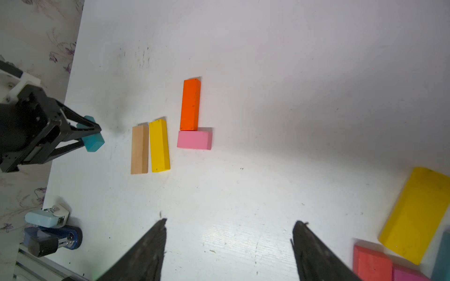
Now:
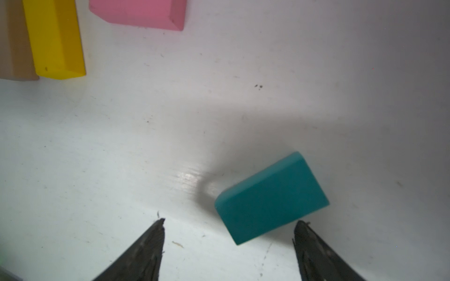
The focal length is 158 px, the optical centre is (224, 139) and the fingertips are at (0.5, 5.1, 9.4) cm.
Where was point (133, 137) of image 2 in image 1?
[190, 195]
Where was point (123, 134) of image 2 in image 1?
[185, 194]
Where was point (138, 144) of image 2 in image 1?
[192, 198]
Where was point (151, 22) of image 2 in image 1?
[199, 148]
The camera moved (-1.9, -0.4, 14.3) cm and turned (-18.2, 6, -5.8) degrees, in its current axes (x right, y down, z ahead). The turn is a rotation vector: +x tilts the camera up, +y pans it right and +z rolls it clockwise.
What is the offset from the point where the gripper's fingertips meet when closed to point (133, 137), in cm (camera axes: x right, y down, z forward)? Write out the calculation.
In image 1: (190, 195)
Lens distortion: small
Without the rotation = (190, 195) rotated by (18.2, -6, 5.8) degrees = (172, 139)
Shift in x = 172 - 133 = 39 px
Pixels from centre = 172 - 224 = -52 px
Depth = (focal length × move right - pixels from centre × move ahead) / shift = (158 × (-1.9) - (-52) × 14.3) / 39 = (-300.2 - (-743.6)) / 39 = 443.4 / 39 = 11.4 cm
Right of the camera = (x - centre x) × depth / focal length = (133 - 224) × 11.4 / 158 = -6.6 cm
Down from the camera = (y - centre y) × depth / focal length = (137 - 139) × 11.4 / 158 = -0.1 cm
Offset = (right, down, depth) - fingertips = (-6.6, -0.1, 11.4) - (0.5, 5.1, 9.4) = (-7.1, -5.2, 2.0) cm
Between the fingers? no
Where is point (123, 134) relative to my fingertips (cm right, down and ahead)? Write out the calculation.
In image 1: (185, 194)
Lens distortion: small
Without the rotation = (185, 194) rotated by (18.2, -6, 5.8) degrees = (167, 138)
Shift in x = 167 - 123 = 44 px
Pixels from centre = 167 - 224 = -57 px
Depth = (focal length × move right - pixels from centre × move ahead) / shift = (158 × (-1.9) - (-57) × 14.3) / 44 = (-300.2 - (-815.1)) / 44 = 514.9 / 44 = 11.7 cm
Right of the camera = (x - centre x) × depth / focal length = (123 - 224) × 11.7 / 158 = -7.5 cm
Down from the camera = (y - centre y) × depth / focal length = (134 - 139) × 11.7 / 158 = -0.4 cm
Offset = (right, down, depth) - fingertips = (-7.5, -0.4, 11.7) - (0.5, 5.1, 9.4) = (-8.0, -5.5, 2.3) cm
Between the fingers? no
